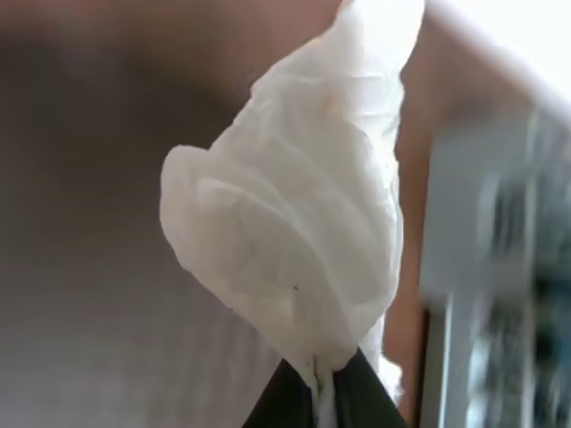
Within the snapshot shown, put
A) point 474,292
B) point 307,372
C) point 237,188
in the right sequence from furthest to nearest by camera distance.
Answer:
1. point 474,292
2. point 237,188
3. point 307,372

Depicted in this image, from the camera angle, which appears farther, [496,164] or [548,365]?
[548,365]

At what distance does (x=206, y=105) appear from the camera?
0.989ft

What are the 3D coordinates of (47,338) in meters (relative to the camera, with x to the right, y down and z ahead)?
(-0.121, 0.064, 0.237)

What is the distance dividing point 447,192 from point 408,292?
0.098 m

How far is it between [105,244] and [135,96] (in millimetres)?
92

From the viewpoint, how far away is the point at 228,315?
29.1 cm

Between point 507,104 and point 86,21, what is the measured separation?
0.469 metres

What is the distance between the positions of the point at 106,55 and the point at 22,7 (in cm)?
4.6

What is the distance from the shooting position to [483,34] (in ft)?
1.570

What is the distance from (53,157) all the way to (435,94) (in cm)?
35.5

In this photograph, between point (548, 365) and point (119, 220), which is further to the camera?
point (548, 365)

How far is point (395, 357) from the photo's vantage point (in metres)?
0.370

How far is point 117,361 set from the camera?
0.830 feet

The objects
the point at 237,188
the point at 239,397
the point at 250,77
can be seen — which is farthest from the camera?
the point at 250,77

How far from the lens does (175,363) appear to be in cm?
26.9

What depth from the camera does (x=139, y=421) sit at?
255 millimetres

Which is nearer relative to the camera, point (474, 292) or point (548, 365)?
point (474, 292)

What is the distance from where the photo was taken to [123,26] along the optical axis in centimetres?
28.0

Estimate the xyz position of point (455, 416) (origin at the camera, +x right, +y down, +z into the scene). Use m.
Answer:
(0.130, 0.155, 0.330)

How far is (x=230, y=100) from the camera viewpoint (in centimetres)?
31.4

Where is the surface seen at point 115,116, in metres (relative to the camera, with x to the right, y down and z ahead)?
(-0.100, -0.058, 0.269)

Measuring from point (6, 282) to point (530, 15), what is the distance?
1.673ft
